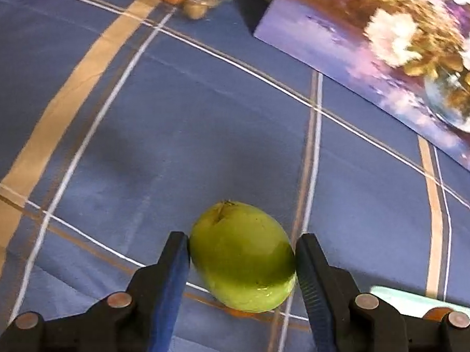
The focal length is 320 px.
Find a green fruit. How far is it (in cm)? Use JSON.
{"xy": [240, 250], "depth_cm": 9.9}
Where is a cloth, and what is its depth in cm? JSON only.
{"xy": [15, 150], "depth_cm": 20.0}
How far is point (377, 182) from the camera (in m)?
0.340
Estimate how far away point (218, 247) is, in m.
0.101
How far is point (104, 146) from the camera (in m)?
0.234
